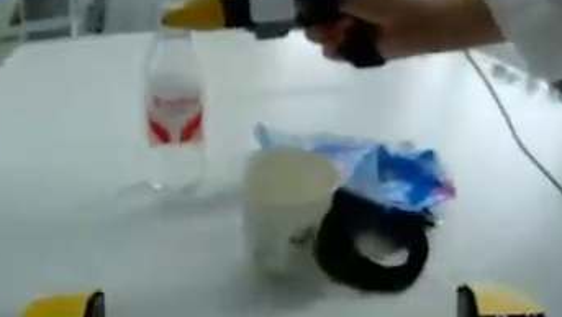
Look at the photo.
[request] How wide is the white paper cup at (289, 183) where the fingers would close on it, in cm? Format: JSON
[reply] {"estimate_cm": 5.1}
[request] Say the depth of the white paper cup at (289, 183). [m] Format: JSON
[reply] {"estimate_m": 0.244}
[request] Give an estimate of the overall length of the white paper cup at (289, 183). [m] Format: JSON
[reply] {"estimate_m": 0.096}
